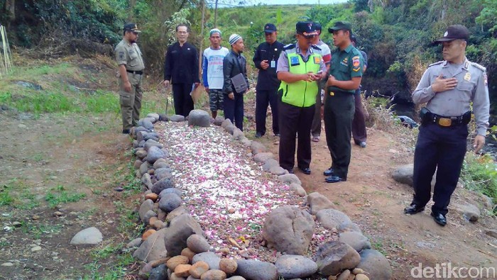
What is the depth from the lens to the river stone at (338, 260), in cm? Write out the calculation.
Edge pixels: (316, 258), (360, 258)
Physical size parallel to the image plane ≈ 30.1 cm
Size in the image = 360 - 316 = 44 px
Focal length ≈ 440 px
Depth = focal length × physical size / size in the image = 440 × 30.1 / 44 = 301.0 cm
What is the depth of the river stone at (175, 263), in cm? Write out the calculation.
Edge pixels: (167, 267), (187, 257)
Physical size parallel to the image plane ≈ 15.4 cm
Size in the image = √((187 - 167)² + (267 - 257)²) = 22 px
Depth = focal length × physical size / size in the image = 440 × 15.4 / 22 = 308.0 cm
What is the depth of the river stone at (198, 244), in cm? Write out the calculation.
Edge pixels: (186, 245), (210, 245)
Physical size parallel to the image plane ≈ 16.2 cm
Size in the image = 210 - 186 = 24 px
Depth = focal length × physical size / size in the image = 440 × 16.2 / 24 = 297.0 cm
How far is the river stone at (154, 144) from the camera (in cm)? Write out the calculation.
Edge pixels: (144, 148), (162, 144)
Physical size parallel to the image plane ≈ 23.0 cm
Size in the image = √((162 - 144)² + (148 - 144)²) = 18 px
Depth = focal length × physical size / size in the image = 440 × 23.0 / 18 = 562.2 cm
